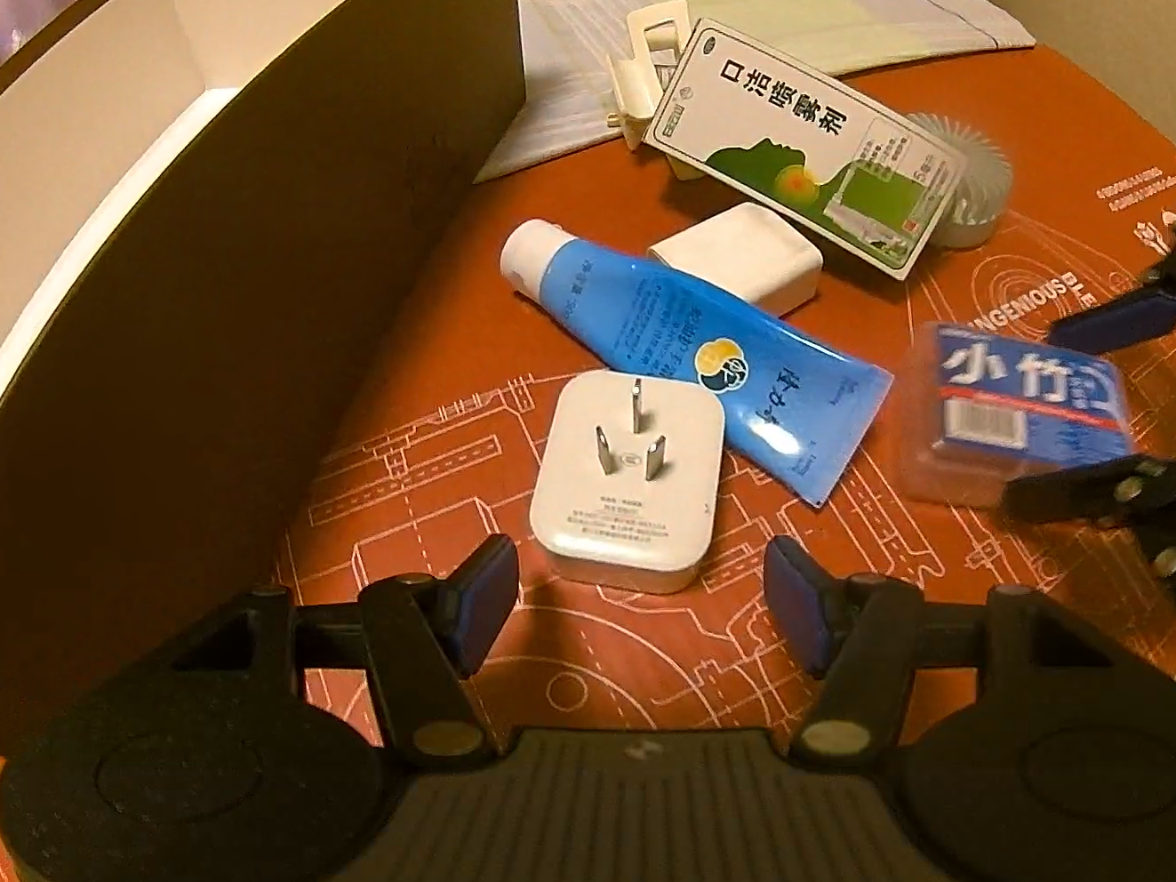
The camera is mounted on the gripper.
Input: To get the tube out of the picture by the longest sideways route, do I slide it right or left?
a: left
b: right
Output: a
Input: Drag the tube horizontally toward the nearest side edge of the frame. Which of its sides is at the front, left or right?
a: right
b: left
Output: a
